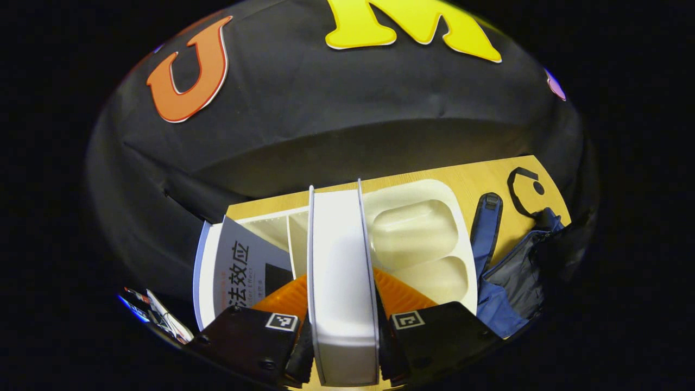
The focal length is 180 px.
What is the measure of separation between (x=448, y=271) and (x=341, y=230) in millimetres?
126

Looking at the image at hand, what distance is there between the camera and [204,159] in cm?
31.8

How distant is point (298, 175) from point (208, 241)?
314 mm

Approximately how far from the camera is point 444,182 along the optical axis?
36.2 centimetres

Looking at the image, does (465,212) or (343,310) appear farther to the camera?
(465,212)

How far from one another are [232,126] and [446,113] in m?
0.426

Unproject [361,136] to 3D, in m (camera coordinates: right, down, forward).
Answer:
(0.029, -0.133, 0.306)

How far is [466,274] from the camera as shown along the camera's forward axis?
0.413 feet

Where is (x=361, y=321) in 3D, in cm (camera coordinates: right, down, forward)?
(0.9, 8.3, 7.6)

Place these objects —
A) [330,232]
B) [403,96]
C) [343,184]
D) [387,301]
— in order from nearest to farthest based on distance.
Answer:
[387,301], [330,232], [403,96], [343,184]

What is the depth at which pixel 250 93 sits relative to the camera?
22.0cm

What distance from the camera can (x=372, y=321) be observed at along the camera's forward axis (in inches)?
2.97

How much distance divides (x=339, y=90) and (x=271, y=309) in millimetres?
324

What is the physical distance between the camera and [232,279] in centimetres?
9.8

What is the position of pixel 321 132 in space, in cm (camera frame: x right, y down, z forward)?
(-4.7, -13.9, 29.9)

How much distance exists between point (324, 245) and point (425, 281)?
119 mm

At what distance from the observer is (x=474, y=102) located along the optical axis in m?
0.213

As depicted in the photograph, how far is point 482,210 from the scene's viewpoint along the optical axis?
29.4 cm

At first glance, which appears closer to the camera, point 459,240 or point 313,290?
point 313,290

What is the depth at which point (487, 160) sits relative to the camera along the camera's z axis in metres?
0.361

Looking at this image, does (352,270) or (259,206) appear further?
(259,206)

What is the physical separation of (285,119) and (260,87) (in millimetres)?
90

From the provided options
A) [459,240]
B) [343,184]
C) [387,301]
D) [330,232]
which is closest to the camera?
[387,301]
